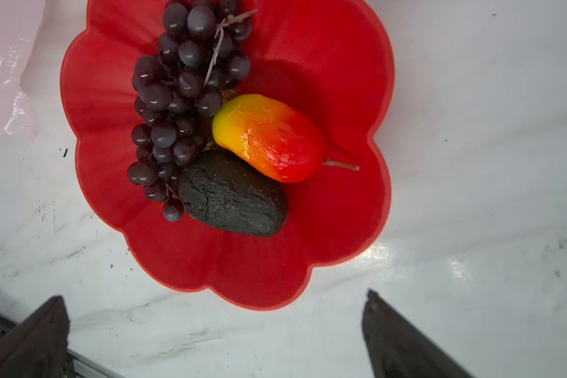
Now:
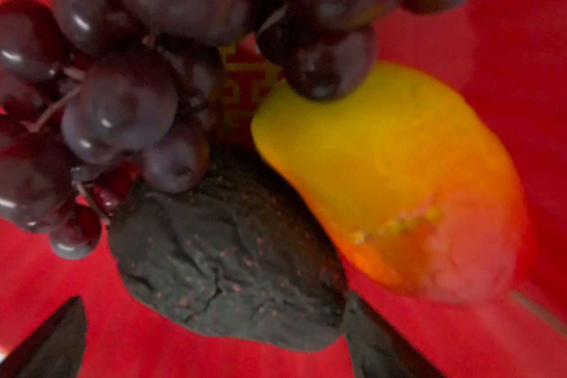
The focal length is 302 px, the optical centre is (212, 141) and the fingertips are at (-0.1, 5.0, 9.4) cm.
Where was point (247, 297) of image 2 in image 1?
[217, 198]
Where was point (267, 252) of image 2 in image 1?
[218, 179]
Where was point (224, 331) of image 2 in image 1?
[216, 218]
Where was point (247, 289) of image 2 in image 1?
[215, 195]
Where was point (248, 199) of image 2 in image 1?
[213, 163]
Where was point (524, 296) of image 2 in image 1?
[332, 160]
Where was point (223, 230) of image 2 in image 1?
[202, 174]
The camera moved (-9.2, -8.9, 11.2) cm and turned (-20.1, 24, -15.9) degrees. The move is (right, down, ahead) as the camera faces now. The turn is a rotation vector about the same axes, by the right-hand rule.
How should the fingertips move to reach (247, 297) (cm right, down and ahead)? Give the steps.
In image 1: (217, 198)
Lens distortion: small
Without the rotation = (217, 198) rotated by (20.1, -24, 15.9) degrees = (82, 71)
Disparity in y = 71 - 297 = -226 px
Pixels from centre = 71 - 141 = -70 px
Depth = (focal length * move down - pixels from centre * move ahead) / disparity = (302 * (-8.9) - (-70) * 11.2) / (-226) = (-2687.8 - (-784)) / (-226) = -1903.8 / (-226) = 8.4 cm
Right of the camera: about 1.0 cm
Down from the camera: about 4.1 cm
Offset = (right, down, depth) - fingertips = (1.0, 4.1, 8.4) - (-0.1, 5.0, 9.4) = (1.1, -0.9, -1.0) cm
If I closed now, would that point be between the fingertips? maybe
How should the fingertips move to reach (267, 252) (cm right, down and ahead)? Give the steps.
In image 1: (218, 179)
Lens distortion: small
Without the rotation = (218, 179) rotated by (20.1, -24, 15.9) degrees = (88, 51)
Disparity in y = 51 - 252 = -201 px
Pixels from centre = 51 - 141 = -90 px
Depth = (focal length * move down - pixels from centre * move ahead) / disparity = (302 * (-8.9) - (-90) * 11.2) / (-201) = (-2687.8 - (-1008)) / (-201) = -1679.8 / (-201) = 8.4 cm
Right of the camera: about 1.5 cm
Down from the camera: about 2.9 cm
Offset = (right, down, depth) - fingertips = (1.5, 2.9, 8.4) - (-0.1, 5.0, 9.4) = (1.6, -2.1, -1.0) cm
If I closed now, would that point be between the fingertips? no
